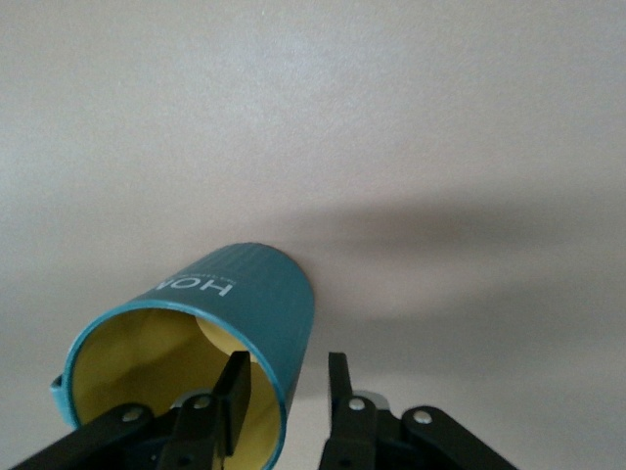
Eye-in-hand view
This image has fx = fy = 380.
I'd like the distance from the camera to the cup at <210, 343>. (in cm) No need to be exact. Reply in plain English.
The range from the camera to the cup at <210, 343> is 23 cm.
Report the point-to-point distance between the spot at pixel <112, 23> and the cup at <210, 343>. (in cm) No need to be exact. Reply in plain English.
From the spot at pixel <112, 23> to the cup at <210, 343> it is 19 cm.
The spot at pixel <380, 403> or the spot at pixel <361, 225>: which one is farther away from the camera? Reply in plain English.
Depth comparison of the spot at pixel <380, 403> and the spot at pixel <361, 225>: the farther is the spot at pixel <361, 225>.
what depth is the spot at pixel <591, 67> at
(in cm) No need to be exact. Reply in plain English.
The camera is separated from the spot at pixel <591, 67> by 18 cm.
